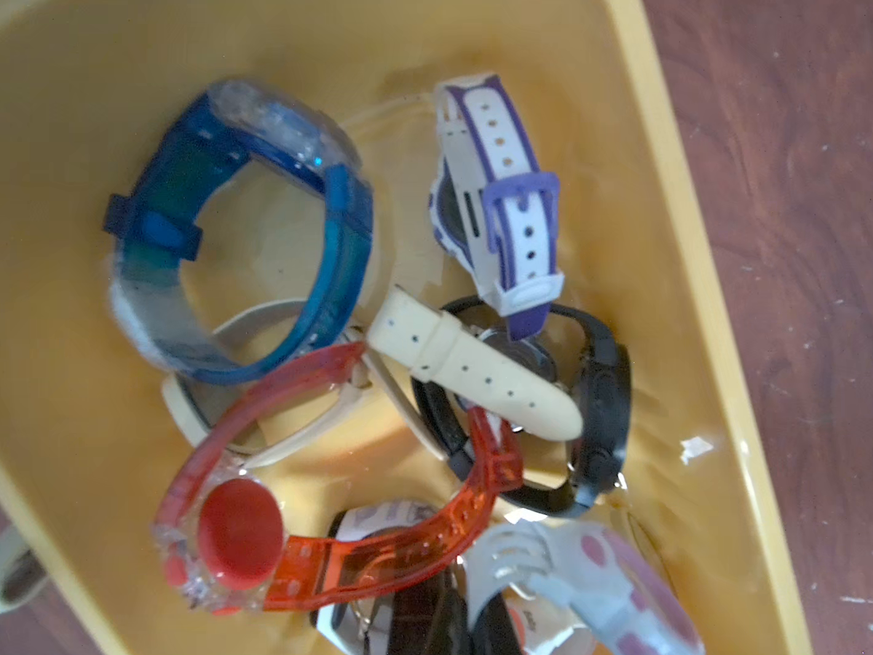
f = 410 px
Input: Which wording, farther from or closer to, turns 'the translucent blue watch at pixel 275,226 is ___ the lens than the purple-and-white perforated strap at pixel 505,195' into a correct statement?
Output: farther from
Input: As a shutter curtain closes across the frame starting from the left, which is hidden last, the black watch at pixel 602,399 or the red disc?
Output: the black watch
Input: If y increases upward from the bottom of the image, is the y of the red disc minus the y of the translucent blue watch at pixel 275,226 positive or negative?
Output: negative
Input: Trimming the image upward from its lower edge, which of the purple-and-white perforated strap at pixel 505,195 or the red disc is the first to be trimmed off?
Output: the red disc
Input: Which border of the frame, right or left, lies furthest from the red disc?
Output: right
Input: Packing a shelf left to right in the order shown in the photo, does the translucent blue watch at pixel 275,226 go in before or after the purple-and-white perforated strap at pixel 505,195?
Output: before
